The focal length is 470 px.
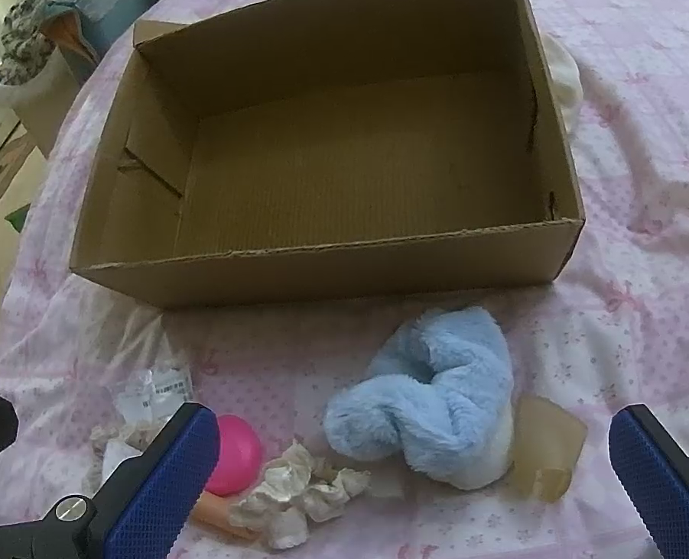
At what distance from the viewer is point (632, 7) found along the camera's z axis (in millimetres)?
463

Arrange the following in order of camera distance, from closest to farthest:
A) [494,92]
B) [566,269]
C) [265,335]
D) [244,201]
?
[566,269], [265,335], [494,92], [244,201]

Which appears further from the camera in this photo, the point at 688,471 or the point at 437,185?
the point at 437,185

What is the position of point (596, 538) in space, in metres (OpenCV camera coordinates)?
(0.100, 0.110, 0.154)

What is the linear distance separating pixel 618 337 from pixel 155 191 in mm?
331

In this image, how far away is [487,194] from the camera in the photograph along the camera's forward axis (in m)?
0.297

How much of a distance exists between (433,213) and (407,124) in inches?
3.11

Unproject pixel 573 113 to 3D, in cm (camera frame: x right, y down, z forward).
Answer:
(18.7, -14.0, 34.0)

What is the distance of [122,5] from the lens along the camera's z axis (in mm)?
595

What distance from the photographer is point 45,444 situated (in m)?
0.287

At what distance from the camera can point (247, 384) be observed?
0.904 feet

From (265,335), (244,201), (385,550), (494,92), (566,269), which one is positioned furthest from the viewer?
(244,201)

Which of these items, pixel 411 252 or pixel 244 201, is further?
pixel 244 201

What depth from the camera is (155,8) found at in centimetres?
62.1

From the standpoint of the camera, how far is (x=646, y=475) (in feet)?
0.252

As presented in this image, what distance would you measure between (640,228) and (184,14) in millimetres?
682

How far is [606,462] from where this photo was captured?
180mm

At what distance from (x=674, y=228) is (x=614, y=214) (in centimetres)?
4.7

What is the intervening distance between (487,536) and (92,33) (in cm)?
72.4

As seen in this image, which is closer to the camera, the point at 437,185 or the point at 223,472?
the point at 223,472

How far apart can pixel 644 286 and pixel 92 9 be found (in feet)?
2.390

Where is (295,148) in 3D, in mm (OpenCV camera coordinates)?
(-40, -101, 356)

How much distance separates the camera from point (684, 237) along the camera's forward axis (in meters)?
0.247
